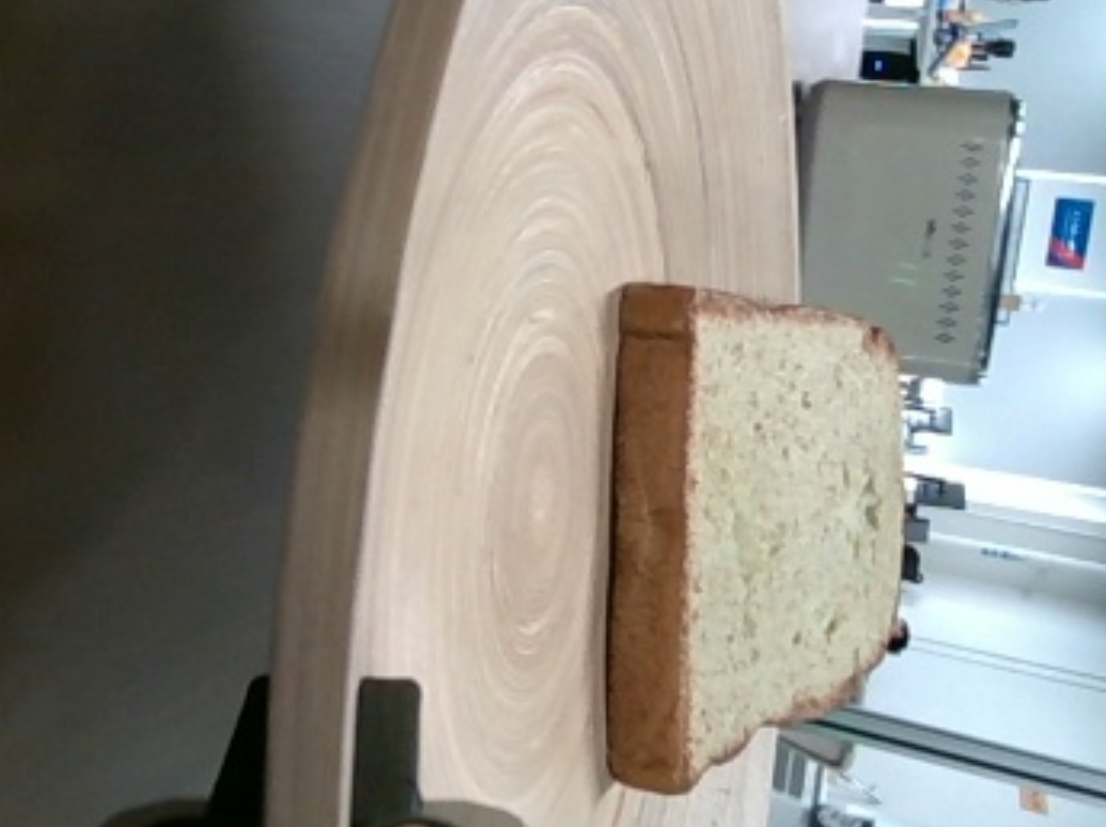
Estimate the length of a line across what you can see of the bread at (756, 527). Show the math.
Real span ~ 10.4 cm
Opposite edges: (750, 731), (763, 305)
Span in pixels = sqrt((763 - 750)**2 + (731 - 305)**2) = 426 px
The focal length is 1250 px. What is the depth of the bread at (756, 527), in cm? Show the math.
Distance = focal length * real span / span in pixels = 1250 * 10.4 / 426 = 30.5 cm
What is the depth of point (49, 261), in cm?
19.8
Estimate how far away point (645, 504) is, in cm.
28.5
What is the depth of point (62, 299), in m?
0.203
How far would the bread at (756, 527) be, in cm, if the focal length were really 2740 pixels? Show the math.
Distance = focal length * real span / span in pixels = 2740 * 10.4 / 426 = 66.9 cm
